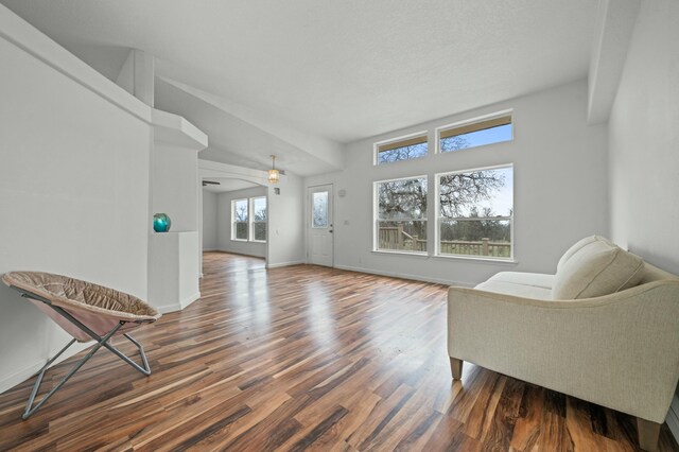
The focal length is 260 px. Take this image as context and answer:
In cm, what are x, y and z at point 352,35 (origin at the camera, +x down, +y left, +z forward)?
(-197, -14, 273)

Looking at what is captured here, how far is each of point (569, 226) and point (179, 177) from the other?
18.4 feet

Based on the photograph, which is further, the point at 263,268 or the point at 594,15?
the point at 263,268

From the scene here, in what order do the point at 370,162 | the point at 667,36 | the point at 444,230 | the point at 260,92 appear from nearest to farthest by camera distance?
the point at 667,36 → the point at 260,92 → the point at 444,230 → the point at 370,162

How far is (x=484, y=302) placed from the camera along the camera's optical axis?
1.69 metres

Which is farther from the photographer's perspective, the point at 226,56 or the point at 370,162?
the point at 370,162

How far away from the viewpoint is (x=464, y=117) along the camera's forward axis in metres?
4.57

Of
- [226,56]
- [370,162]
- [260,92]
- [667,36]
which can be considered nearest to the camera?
[667,36]

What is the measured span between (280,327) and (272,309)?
2.17ft

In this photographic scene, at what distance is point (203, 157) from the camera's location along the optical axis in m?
6.68

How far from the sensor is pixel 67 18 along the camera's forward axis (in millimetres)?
2547

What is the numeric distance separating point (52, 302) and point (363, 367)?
1.95 m

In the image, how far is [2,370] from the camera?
169cm

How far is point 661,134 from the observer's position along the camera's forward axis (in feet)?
5.04

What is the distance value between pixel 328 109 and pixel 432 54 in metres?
2.00

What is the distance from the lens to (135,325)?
5.71 feet

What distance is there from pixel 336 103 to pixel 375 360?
3.82m

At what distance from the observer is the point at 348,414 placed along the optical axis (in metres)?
1.49

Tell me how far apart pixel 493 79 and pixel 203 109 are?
444cm

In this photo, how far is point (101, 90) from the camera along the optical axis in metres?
2.37

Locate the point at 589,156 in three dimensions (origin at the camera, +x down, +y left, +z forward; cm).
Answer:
(-93, -334, 353)

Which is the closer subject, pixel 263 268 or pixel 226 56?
pixel 226 56

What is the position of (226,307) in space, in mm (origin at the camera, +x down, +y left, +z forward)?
(1077, 1500, 3500)
